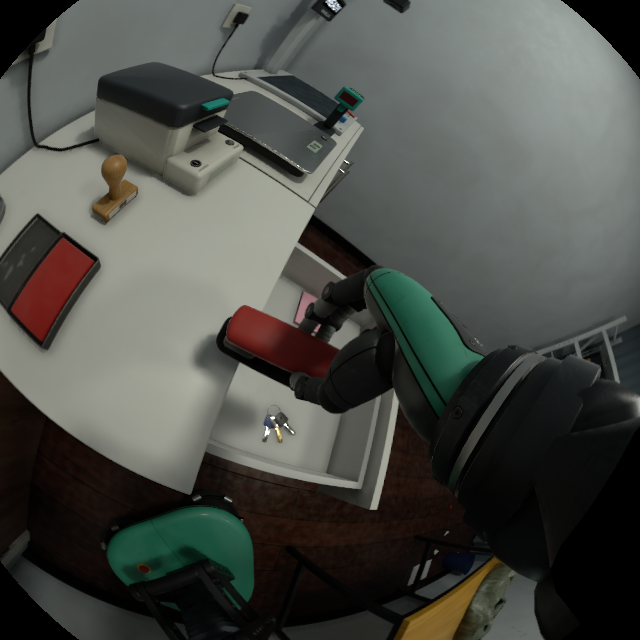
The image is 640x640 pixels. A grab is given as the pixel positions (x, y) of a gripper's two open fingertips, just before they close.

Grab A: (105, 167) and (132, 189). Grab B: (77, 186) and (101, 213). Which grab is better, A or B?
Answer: A

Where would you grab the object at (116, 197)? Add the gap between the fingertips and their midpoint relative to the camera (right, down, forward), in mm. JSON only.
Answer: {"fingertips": [[95, 175], [135, 181]], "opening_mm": 57, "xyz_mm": [-228, -158, 166]}

